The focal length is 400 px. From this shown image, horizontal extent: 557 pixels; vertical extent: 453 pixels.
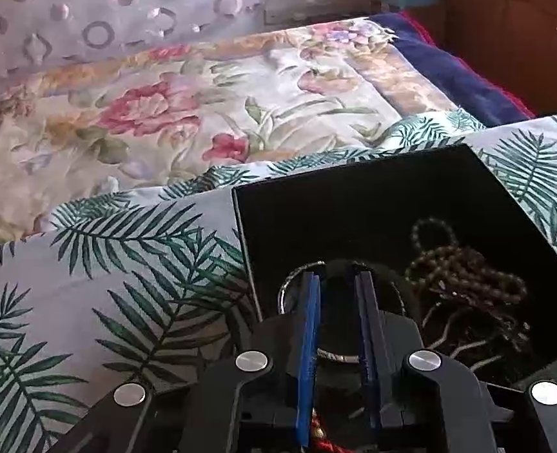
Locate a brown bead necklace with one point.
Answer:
(459,270)

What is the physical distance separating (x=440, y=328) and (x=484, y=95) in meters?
0.878

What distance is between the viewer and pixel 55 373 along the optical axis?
183 millimetres

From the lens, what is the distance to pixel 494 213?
177 mm

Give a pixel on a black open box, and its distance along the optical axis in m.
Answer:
[383,191], 0.198 m

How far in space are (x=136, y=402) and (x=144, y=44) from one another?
1978mm

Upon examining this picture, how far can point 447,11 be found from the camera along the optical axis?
59.47 inches

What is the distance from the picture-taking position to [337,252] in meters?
0.211

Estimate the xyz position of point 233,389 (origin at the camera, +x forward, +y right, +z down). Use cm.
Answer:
(7.3, -1.0, 3.2)

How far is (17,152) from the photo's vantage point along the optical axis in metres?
0.784

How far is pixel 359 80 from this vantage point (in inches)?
37.02

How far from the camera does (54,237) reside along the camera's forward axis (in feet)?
0.813

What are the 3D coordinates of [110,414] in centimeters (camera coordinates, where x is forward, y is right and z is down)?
(6.6, -3.4, 3.7)

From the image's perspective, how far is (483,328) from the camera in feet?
0.555

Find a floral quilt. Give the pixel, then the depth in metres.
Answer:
(208, 114), 0.865 metres

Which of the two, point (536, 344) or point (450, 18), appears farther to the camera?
point (450, 18)

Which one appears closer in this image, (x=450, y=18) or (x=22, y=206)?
(x=22, y=206)

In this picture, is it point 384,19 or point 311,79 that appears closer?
point 311,79

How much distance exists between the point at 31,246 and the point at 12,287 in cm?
3.4
